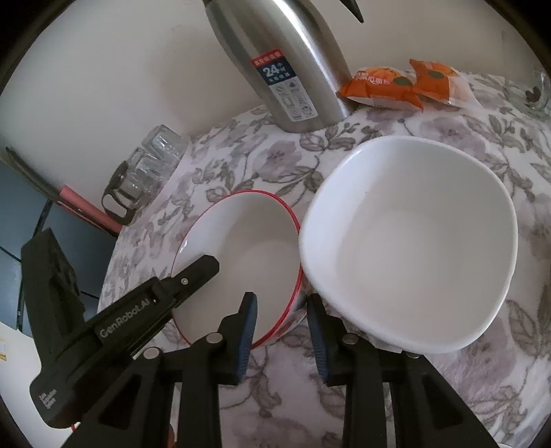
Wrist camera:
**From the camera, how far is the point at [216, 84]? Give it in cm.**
33.7

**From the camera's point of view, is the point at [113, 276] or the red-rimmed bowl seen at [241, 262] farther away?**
point at [113, 276]

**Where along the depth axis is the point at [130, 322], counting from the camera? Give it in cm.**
7.5

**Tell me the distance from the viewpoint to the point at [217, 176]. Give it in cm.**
30.4

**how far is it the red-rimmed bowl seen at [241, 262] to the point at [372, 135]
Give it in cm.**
18.6

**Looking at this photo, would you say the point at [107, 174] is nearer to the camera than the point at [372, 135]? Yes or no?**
No.

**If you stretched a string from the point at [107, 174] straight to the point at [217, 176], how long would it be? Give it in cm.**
80.2

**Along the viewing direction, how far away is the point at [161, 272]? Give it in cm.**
27.7

